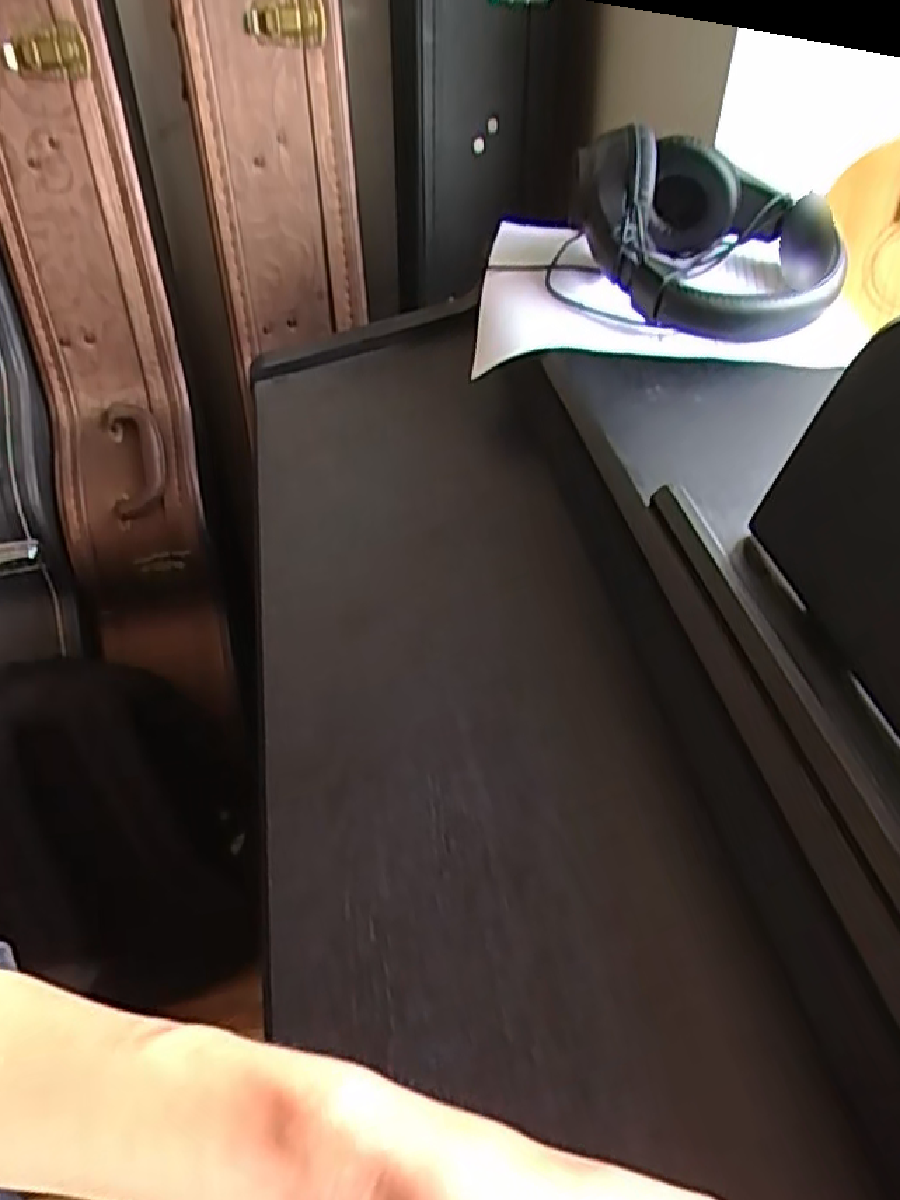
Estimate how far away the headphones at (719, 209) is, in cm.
58.4
